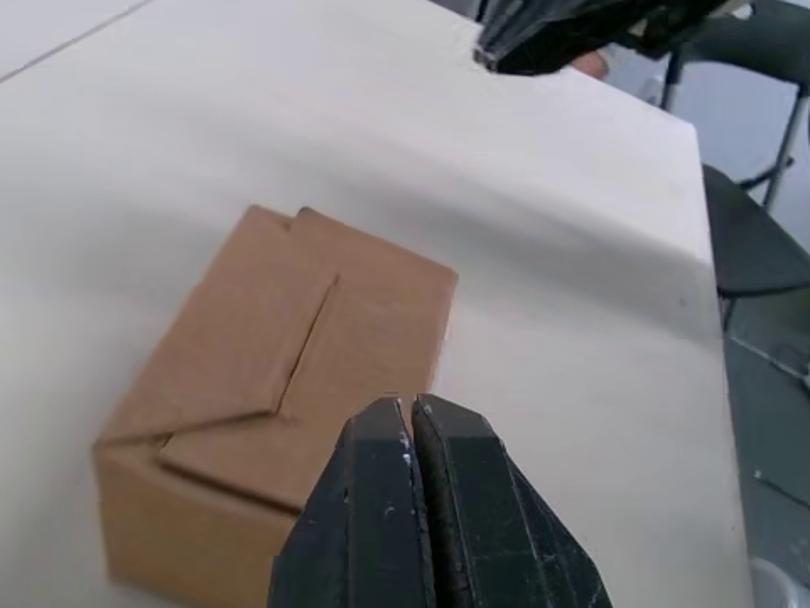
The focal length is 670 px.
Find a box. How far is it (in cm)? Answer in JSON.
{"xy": [313, 320], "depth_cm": 17.7}
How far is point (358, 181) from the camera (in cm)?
37.0
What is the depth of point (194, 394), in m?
0.15
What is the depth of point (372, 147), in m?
0.40
